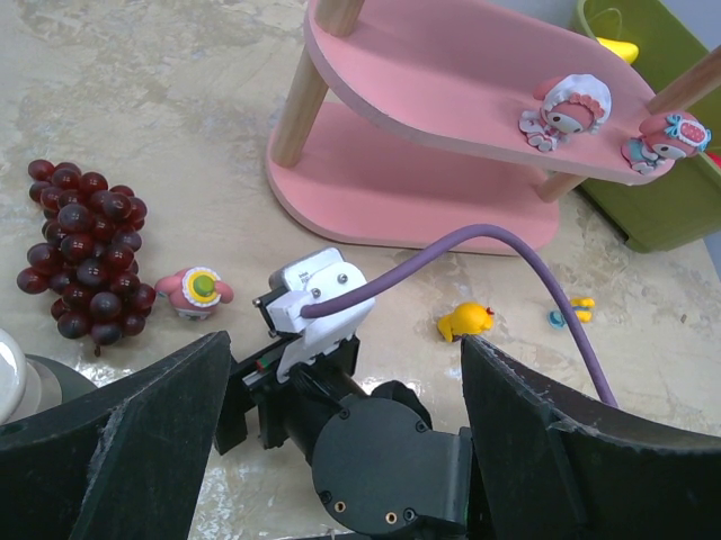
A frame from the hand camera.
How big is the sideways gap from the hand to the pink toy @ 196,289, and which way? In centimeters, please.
Left: 12.3 cm
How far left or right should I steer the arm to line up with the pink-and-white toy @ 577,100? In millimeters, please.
Right: 157 mm
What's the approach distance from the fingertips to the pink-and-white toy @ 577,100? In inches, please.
Approx. 8.4 in
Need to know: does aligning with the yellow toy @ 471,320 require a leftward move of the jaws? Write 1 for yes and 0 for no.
0
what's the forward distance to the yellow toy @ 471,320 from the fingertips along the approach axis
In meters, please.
Approx. 0.175 m
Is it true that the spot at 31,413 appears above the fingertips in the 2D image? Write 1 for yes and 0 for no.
0
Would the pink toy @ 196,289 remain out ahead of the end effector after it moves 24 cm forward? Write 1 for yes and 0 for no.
0
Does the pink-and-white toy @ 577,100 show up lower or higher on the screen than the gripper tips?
Higher
